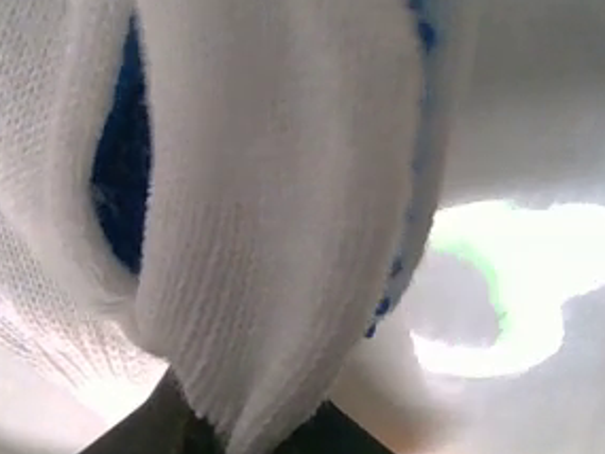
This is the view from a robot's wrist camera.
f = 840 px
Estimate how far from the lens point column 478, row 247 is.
5.7 inches
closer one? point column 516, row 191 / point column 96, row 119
point column 96, row 119
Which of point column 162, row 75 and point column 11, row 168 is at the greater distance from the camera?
point column 11, row 168
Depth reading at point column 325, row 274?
4.0 inches
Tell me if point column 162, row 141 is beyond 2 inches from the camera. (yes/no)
yes
